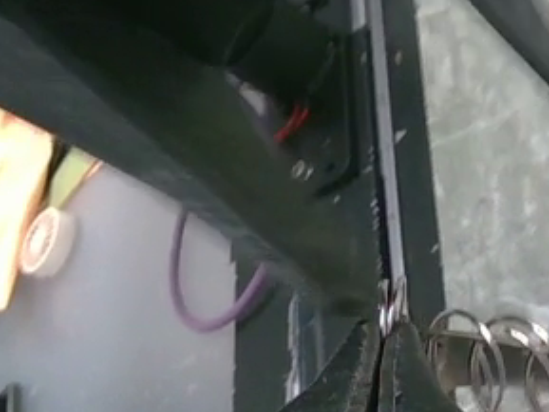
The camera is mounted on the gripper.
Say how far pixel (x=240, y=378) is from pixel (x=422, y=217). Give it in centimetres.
Looks like 15.2 cm.
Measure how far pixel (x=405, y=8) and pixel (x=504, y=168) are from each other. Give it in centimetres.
15.9 cm
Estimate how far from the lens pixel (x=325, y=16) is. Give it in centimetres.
Around 53.0 cm.
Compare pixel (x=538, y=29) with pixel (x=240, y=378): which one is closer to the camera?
Looks like pixel (x=538, y=29).
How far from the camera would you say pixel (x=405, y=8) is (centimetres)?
48.5 cm from the camera.
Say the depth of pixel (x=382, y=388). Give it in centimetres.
Roughly 10.4 cm.
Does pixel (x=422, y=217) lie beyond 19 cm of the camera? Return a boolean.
True
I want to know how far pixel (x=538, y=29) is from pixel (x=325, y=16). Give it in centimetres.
Estimated: 43.1 cm.
